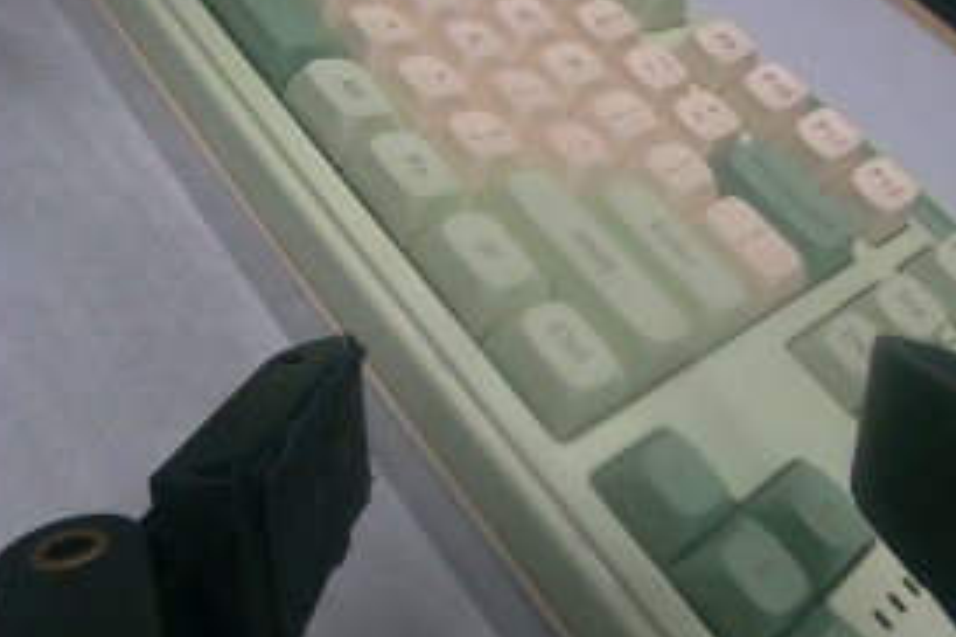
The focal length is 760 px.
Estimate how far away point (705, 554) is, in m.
0.119
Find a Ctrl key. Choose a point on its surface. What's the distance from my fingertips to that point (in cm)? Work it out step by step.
Where the fingertips would meet: pixel (611, 408), depth ≈ 11.2 cm
Ctrl key: pixel (562, 369), depth ≈ 12.8 cm
Ahead = object depth − fingertip depth = 12.8 − 11.2 = 1.6 cm
Right of the fingertips ≈ -0.7 cm
Down from the fingertips ≈ -0.6 cm
Distance = √(ahead² + right² + down²) = √(1.6² + (-0.7)² + (-0.6)²) = 1.8 cm
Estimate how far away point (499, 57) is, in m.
0.174
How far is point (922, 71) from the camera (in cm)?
33.8
